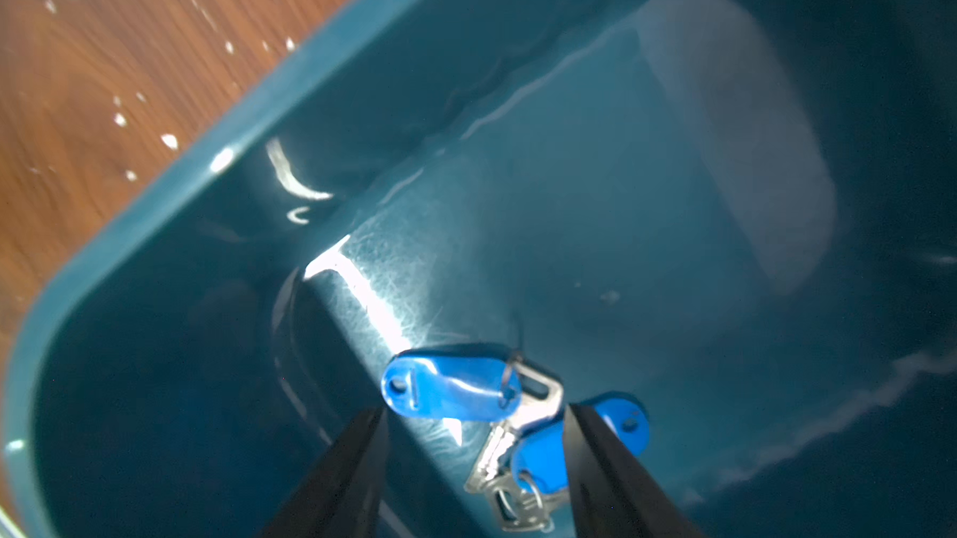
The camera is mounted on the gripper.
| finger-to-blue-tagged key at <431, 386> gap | 3.2 centimeters |
